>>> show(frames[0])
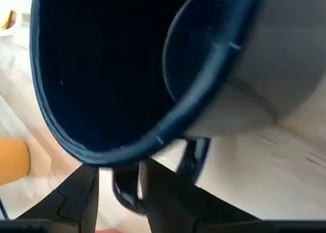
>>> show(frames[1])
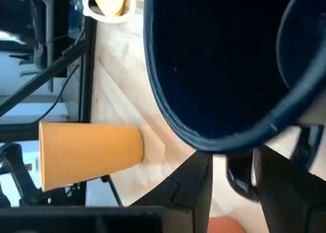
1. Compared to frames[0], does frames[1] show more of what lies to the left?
yes
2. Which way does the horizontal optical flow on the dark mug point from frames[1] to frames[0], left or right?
left
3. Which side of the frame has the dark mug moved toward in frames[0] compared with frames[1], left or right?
left
